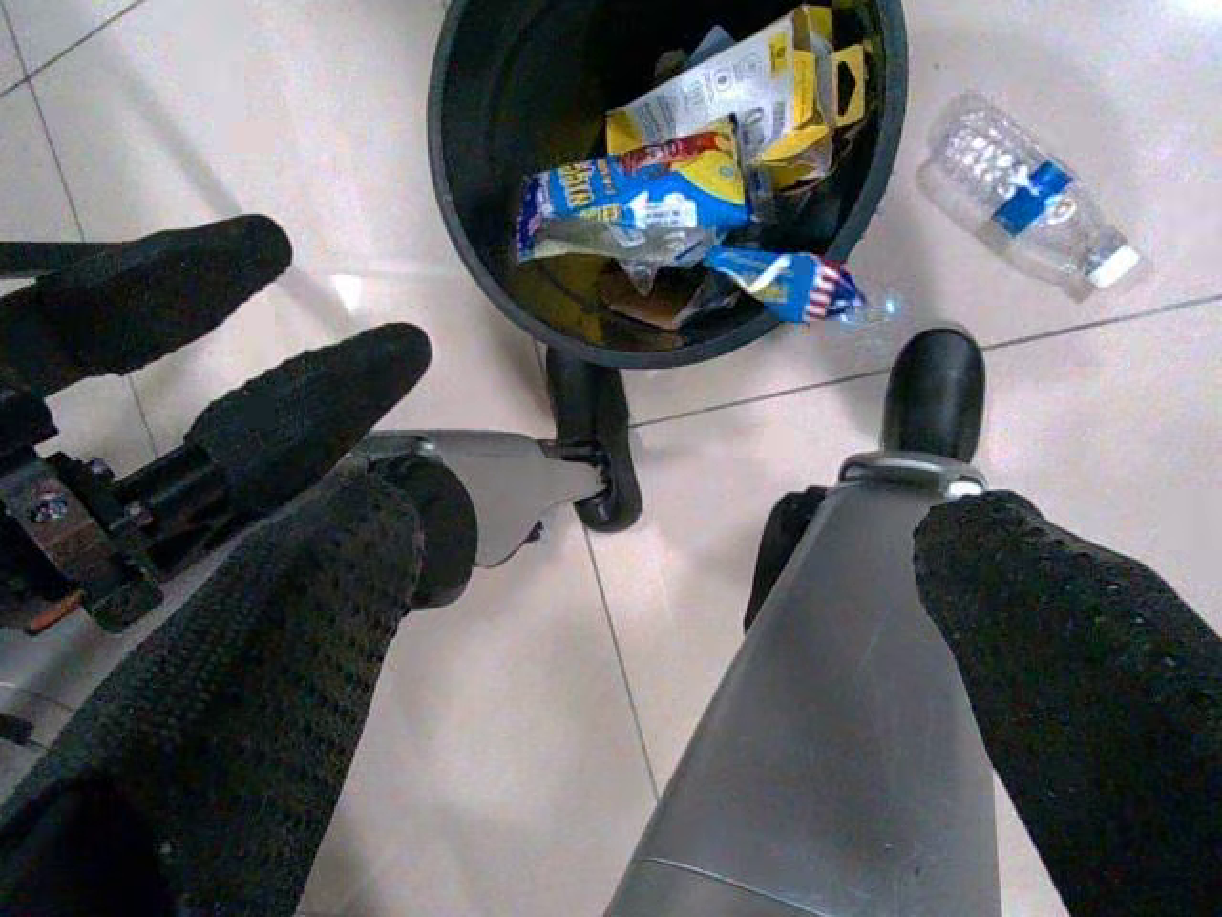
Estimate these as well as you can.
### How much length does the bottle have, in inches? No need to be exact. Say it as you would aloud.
Six inches

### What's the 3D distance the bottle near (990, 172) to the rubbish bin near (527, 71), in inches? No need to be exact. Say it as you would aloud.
Thirteen inches

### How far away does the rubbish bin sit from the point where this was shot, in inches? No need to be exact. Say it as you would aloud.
Nineteen inches

